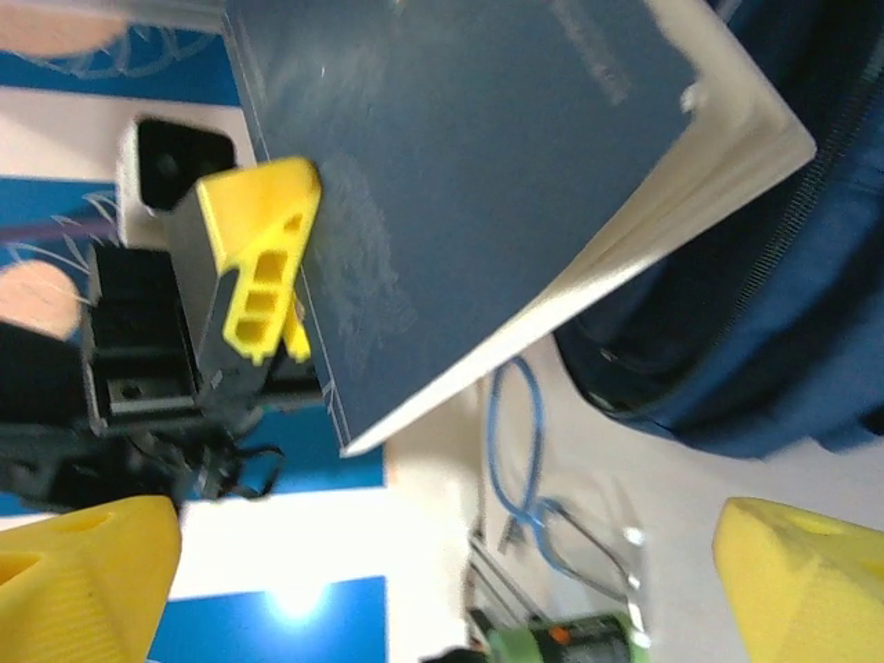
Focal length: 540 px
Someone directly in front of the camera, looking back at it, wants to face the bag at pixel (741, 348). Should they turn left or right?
left

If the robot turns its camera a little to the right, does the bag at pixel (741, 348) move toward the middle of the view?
yes

